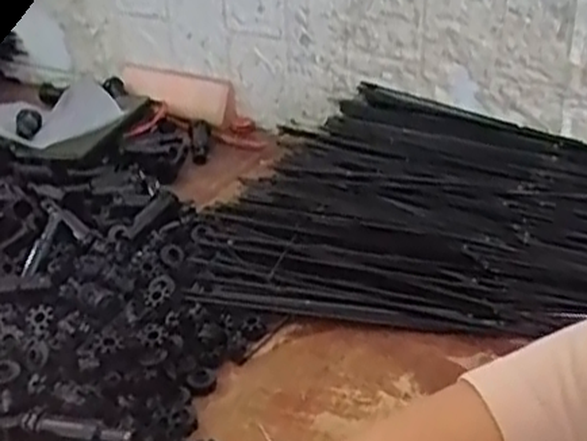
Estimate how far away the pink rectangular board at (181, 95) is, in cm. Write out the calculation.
Edge pixels: (120, 76), (227, 99)
True span ~ 12.4 cm
Apparent span = sqrt((227 - 120)**2 + (99 - 76)**2) = 109 px
Focal length ~ 790 px
Distance = focal length * true span / apparent span = 790 * 12.4 / 109 = 89.9 cm
